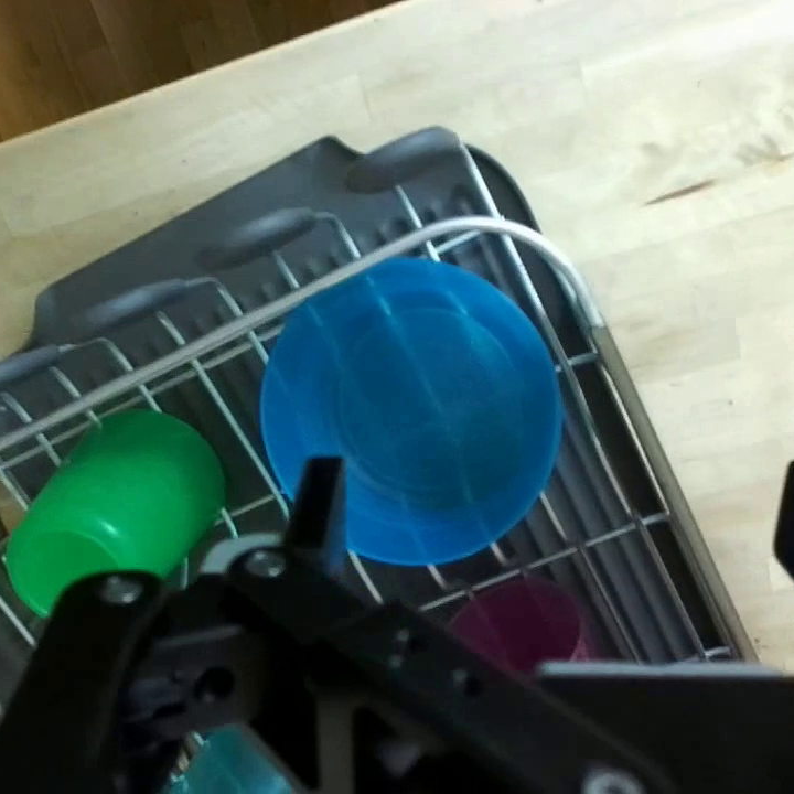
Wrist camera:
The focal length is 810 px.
A point one quarter of the way from the pink cup at (515, 624) toward the green cup at (122, 511) lies on which side of the pink cup at (515, 624), right or left?
Left
As a diptych made by cutting this image in two, which panel omits the green cup at (122, 511), left or right?
Right
